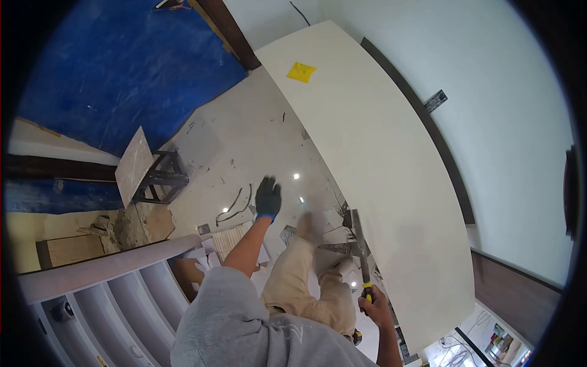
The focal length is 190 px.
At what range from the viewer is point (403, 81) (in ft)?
2.25

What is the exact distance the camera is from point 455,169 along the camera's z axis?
0.66 m

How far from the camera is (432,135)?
0.65 metres

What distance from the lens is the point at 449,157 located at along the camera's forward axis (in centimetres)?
66.5

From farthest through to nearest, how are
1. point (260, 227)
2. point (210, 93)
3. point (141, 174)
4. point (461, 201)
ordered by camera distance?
1. point (210, 93)
2. point (141, 174)
3. point (461, 201)
4. point (260, 227)

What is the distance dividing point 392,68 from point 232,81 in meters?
1.14

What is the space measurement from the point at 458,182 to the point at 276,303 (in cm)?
93.3

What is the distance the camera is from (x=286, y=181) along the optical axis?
1238 millimetres

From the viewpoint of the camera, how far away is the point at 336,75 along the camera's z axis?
2.255 feet

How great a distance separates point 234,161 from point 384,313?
124.3cm

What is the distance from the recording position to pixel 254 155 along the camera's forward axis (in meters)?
1.24

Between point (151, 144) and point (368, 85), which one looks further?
point (151, 144)

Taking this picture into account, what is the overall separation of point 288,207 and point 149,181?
3.220 ft

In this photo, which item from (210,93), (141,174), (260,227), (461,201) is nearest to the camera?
(260,227)

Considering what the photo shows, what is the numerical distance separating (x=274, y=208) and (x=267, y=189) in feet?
0.23

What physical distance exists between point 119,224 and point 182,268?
141.9cm

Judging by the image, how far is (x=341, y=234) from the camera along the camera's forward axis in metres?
1.17

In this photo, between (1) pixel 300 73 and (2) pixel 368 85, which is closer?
(2) pixel 368 85

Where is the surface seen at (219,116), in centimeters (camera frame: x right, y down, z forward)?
(-56.9, -59.2, 130.7)

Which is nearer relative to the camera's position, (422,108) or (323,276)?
(422,108)

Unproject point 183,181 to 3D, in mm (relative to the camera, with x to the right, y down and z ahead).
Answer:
(-860, -84, 1295)

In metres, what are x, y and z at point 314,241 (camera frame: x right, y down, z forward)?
(0.129, 0.292, 1.101)

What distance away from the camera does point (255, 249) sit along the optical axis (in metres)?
0.48
